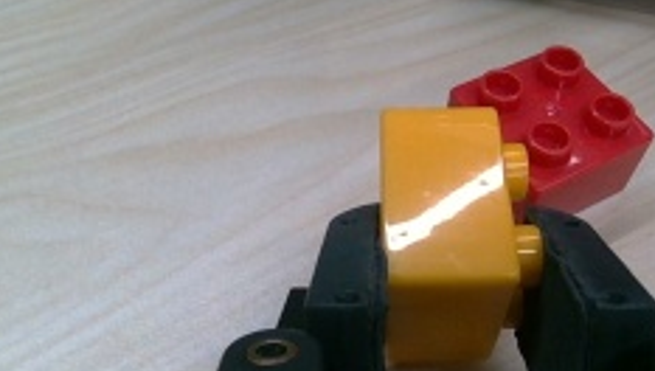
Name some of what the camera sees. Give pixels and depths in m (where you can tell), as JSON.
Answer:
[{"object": "orange brick", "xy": [445, 229], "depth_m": 0.083}, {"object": "red brick", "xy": [560, 125]}]

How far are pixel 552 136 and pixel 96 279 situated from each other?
9.4 cm

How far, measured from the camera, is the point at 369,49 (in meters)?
0.169

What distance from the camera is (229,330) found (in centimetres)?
12.2

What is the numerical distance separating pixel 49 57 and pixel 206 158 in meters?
0.057

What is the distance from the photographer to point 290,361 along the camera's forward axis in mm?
67

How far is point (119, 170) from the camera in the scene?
148 mm

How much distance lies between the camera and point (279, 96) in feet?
0.524

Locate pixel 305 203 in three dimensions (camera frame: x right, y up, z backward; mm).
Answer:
(-5, -4, -139)

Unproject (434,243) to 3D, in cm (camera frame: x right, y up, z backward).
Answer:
(1.5, -0.8, -8.2)

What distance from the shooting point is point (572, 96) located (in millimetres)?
106

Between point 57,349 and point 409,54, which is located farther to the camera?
point 409,54

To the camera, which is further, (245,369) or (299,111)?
(299,111)

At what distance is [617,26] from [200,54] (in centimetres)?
11.7

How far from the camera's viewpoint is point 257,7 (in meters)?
0.181

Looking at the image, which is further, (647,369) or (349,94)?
(349,94)

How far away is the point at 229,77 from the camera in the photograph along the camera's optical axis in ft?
0.540
